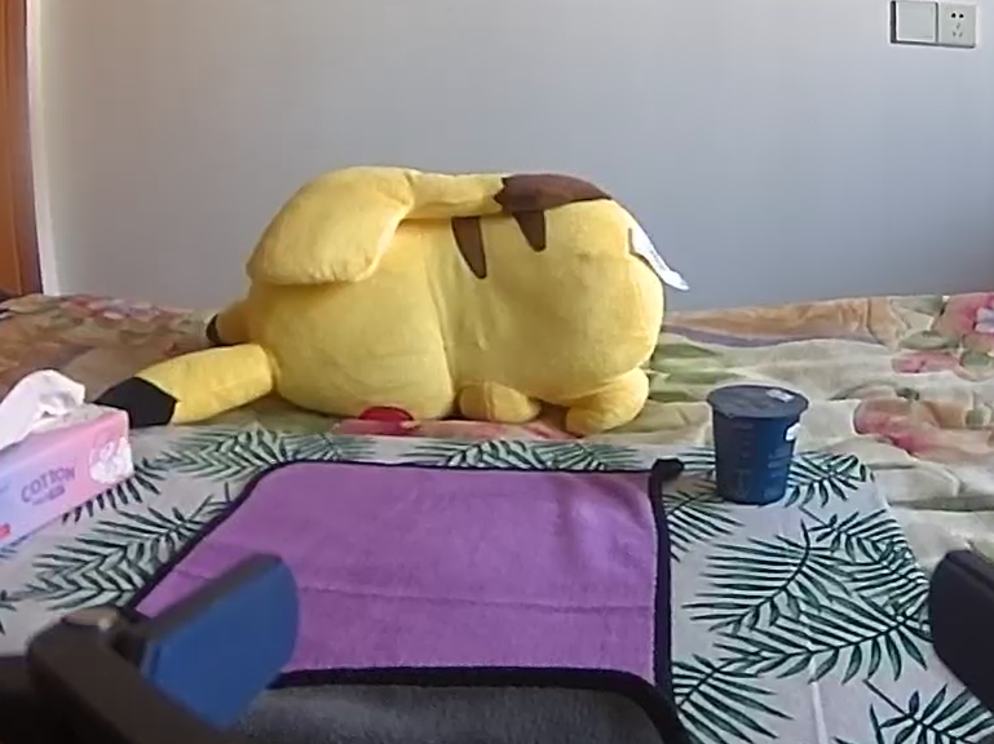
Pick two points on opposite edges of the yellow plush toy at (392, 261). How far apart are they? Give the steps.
True size ≈ 21.5 cm
Opposite edges: (389, 408), (394, 169)
Size in pixels = √((394 − 389)² + (408 − 169)²) = 239 px
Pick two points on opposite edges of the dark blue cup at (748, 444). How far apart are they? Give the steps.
True size ≈ 5.2 cm
Opposite edges: (714, 444), (793, 444)
Size in pixels = 793 − 714 = 79 px
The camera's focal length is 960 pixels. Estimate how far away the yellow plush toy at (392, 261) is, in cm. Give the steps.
Distance = focal length × true size / size in pixels = 960 × 21.5 / 239 = 86.4 cm
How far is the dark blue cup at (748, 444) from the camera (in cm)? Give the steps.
Distance = focal length × true size / size in pixels = 960 × 5.2 / 79 = 63.2 cm
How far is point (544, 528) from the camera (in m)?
0.578
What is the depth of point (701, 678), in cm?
43.2
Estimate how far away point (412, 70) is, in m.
1.797
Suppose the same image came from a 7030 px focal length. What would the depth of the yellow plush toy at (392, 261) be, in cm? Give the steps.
Distance = focal length × true size / size in pixels = 7030 × 21.5 / 239 = 632.4 cm
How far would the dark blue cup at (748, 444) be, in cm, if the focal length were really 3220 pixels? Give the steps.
Distance = focal length × true size / size in pixels = 3220 × 5.2 / 79 = 211.9 cm
